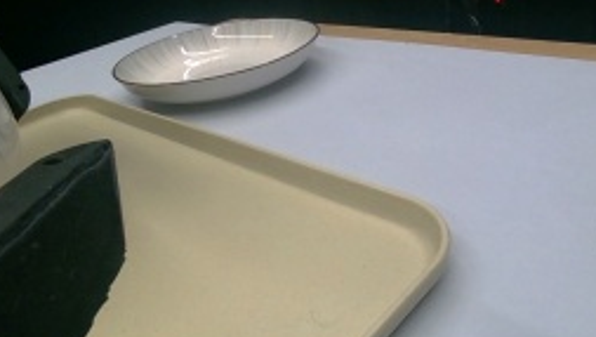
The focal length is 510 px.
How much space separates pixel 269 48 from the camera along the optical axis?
482 millimetres

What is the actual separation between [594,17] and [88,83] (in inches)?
58.48

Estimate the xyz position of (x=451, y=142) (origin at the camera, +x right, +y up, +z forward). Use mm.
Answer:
(87, 15, 289)

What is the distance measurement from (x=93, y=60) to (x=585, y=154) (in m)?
0.523

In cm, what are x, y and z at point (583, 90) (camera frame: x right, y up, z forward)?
(18.4, 5.0, 32.0)

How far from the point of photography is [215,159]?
0.313 meters

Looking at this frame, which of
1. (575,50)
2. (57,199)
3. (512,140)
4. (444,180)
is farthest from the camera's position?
(575,50)

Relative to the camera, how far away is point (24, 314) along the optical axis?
0.064 metres

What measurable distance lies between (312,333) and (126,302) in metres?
0.080

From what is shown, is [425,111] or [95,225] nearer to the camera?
[95,225]

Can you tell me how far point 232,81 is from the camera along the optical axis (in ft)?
1.222

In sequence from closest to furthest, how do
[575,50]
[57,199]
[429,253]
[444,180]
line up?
[57,199]
[429,253]
[444,180]
[575,50]

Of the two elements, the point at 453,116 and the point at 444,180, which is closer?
the point at 444,180

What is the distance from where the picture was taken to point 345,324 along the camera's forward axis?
185mm

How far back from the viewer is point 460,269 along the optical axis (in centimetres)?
20.1

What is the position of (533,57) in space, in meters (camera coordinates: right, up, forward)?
(0.184, 0.086, 0.386)

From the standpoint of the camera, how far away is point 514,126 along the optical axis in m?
0.296

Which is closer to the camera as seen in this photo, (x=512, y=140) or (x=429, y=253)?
(x=429, y=253)

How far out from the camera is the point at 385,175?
270mm

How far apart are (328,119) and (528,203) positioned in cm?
15.0

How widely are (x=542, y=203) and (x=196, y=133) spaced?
20.5 centimetres

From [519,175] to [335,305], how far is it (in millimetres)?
120

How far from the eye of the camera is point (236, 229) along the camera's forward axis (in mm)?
246
